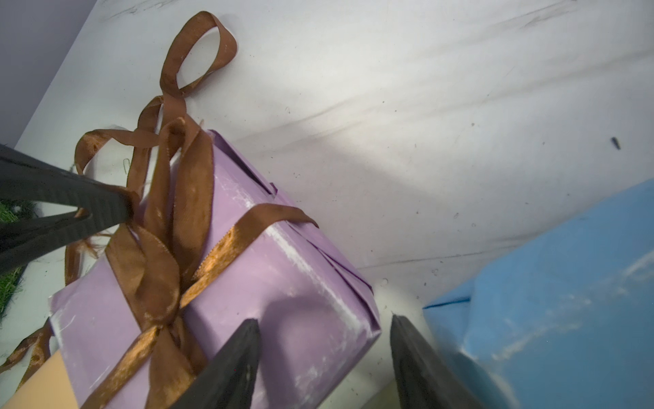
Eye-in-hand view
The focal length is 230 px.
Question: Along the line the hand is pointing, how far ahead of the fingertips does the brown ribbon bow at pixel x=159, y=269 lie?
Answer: 0.8 inches

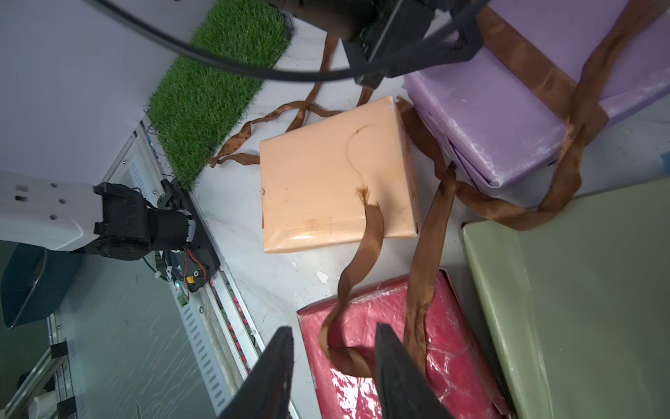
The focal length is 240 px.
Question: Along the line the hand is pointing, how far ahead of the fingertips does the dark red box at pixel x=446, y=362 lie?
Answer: 1.6 inches

